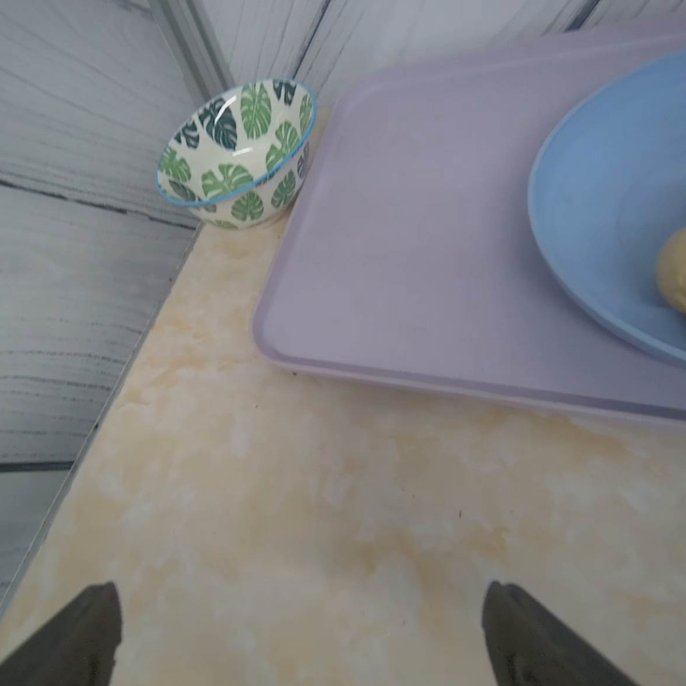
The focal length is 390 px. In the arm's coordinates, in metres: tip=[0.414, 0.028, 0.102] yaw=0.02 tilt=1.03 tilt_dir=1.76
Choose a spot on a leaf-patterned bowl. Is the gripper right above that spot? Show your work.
Leaf-patterned bowl: at (236, 154)
Spot straight below the gripper: (350, 607)
Error right in the image ≈ -0.068 m
Error up in the image ≈ 0.321 m
Image right, in the arm's axes = (cos(yaw), sin(yaw)) = (cos(0.02), sin(0.02)) = (1.000, 0.020)
Image up, in the arm's axes = (-sin(yaw), cos(yaw)) = (-0.020, 1.000)
Move = error right × image right + error up × image up = -0.068 × (1.000, 0.020) + 0.321 × (-0.020, 1.000) = (-0.074, 0.320) m
Target = tip + move = (0.414, 0.028) + (-0.074, 0.320) = (0.340, 0.348) m
Distance to move = √((-0.074)² + 0.320²) = 0.328 m
Lined up (within 0.02 m)? 0.328 ≥ 0.02, so no
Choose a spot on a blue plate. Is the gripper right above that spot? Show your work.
Blue plate: at (614, 182)
Spot straight below the gripper: (350, 607)
Error right in the image ≈ 0.160 m
Error up in the image ≈ 0.181 m
Image right, in the arm's axes = (cos(yaw), sin(yaw)) = (cos(0.02), sin(0.02)) = (1.000, 0.020)
Image up, in the arm's axes = (-sin(yaw), cos(yaw)) = (-0.020, 1.000)
Move = error right × image right + error up × image up = 0.160 × (1.000, 0.020) + 0.181 × (-0.020, 1.000) = (0.156, 0.184) m
Target = tip + move = (0.414, 0.028) + (0.156, 0.184) = (0.570, 0.212) m
Distance to move = √(0.156² + 0.184²) = 0.241 m
Lined up (within 0.02 m)? 0.241 ≥ 0.02, so no
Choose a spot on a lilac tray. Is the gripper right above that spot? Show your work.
Lilac tray: at (413, 243)
Spot straight below the gripper: (350, 607)
Error right in the image ≈ 0.057 m
Error up in the image ≈ 0.180 m
Image right, in the arm's axes = (cos(yaw), sin(yaw)) = (cos(0.02), sin(0.02)) = (1.000, 0.020)
Image up, in the arm's axes = (-sin(yaw), cos(yaw)) = (-0.020, 1.000)
Move = error right × image right + error up × image up = 0.057 × (1.000, 0.020) + 0.180 × (-0.020, 1.000) = (0.053, 0.181) m
Target = tip + move = (0.414, 0.028) + (0.053, 0.181) = (0.467, 0.209) m
Distance to move = √(0.053² + 0.181²) = 0.189 m
Lined up (within 0.02 m)? 0.189 ≥ 0.02, so no
